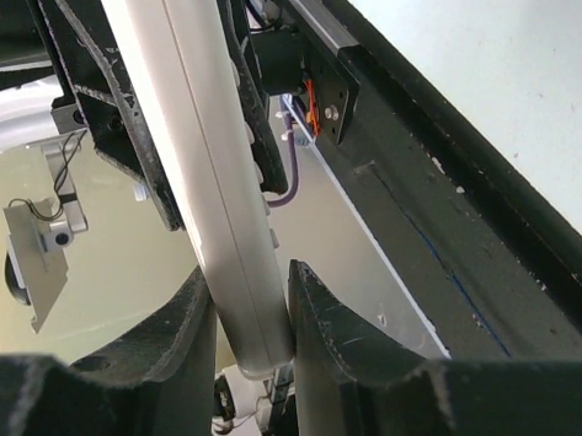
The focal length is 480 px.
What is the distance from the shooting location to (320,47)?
17.02 inches

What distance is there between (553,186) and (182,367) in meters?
0.246

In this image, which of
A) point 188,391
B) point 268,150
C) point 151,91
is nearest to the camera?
point 188,391

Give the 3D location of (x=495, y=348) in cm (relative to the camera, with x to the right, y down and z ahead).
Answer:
(13.4, 8.6, 32.6)

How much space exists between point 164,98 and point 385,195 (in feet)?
1.102

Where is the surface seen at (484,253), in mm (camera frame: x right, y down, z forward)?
(123, 23, 315)

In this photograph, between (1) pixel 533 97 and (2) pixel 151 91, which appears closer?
(2) pixel 151 91

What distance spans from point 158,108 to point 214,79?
0.011 metres

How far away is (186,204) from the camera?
0.097 meters

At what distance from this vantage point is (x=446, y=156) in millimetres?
334

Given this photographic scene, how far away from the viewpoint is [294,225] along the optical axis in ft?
2.166

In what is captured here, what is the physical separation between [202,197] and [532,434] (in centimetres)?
7.4

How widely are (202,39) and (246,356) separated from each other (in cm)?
7.4

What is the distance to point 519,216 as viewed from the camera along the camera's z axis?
291 mm

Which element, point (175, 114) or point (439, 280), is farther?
point (439, 280)

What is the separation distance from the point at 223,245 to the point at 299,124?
17.68 inches

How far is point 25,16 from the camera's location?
210 mm

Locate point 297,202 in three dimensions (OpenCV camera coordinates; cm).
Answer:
(0.7, -2.1, 62.4)

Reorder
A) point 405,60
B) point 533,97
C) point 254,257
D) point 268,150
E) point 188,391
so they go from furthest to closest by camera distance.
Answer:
point 405,60 > point 533,97 > point 268,150 > point 254,257 > point 188,391

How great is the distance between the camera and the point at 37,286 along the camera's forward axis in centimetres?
72.4

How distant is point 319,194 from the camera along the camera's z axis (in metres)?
0.547

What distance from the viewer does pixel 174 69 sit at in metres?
0.081

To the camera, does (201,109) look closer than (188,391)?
No
